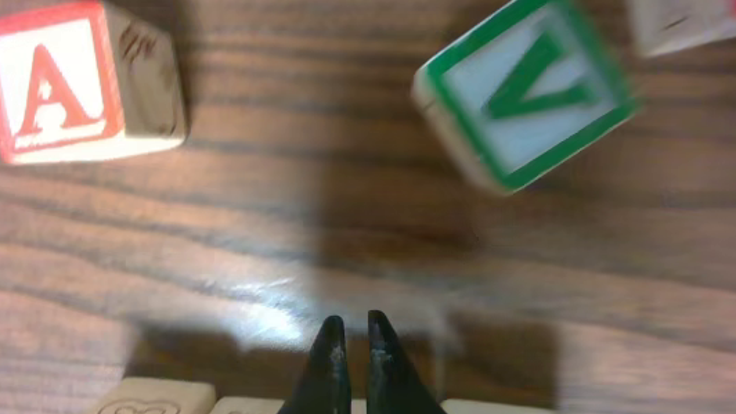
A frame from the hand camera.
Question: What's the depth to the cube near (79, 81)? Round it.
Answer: Maybe 3 inches.

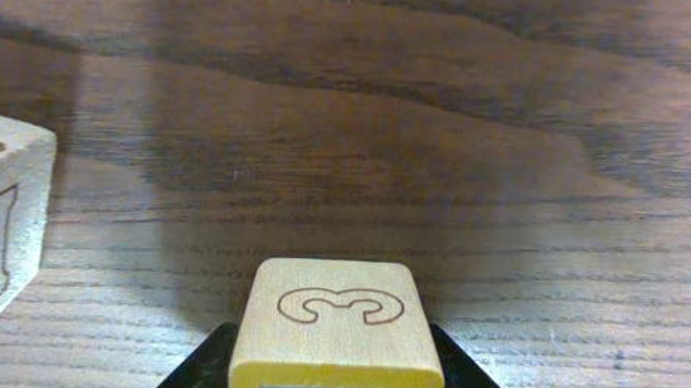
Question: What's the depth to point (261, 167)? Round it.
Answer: Maybe 3 inches.

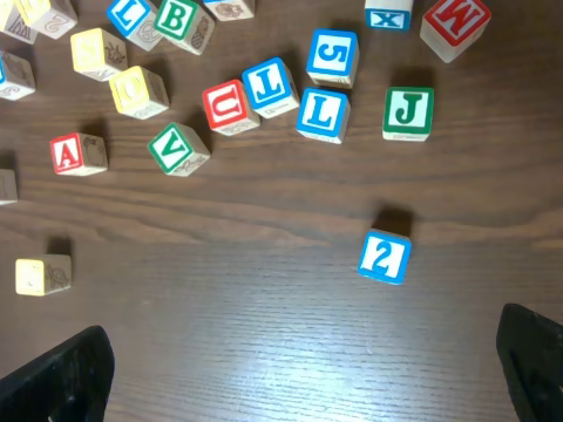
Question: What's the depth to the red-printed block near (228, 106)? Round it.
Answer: Maybe 11 inches.

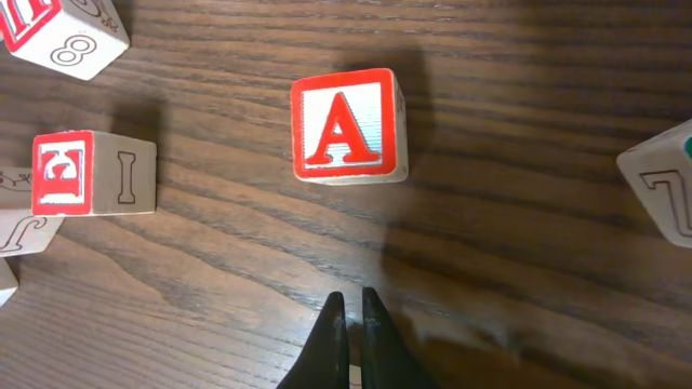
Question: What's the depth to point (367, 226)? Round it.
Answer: Maybe 5 inches.

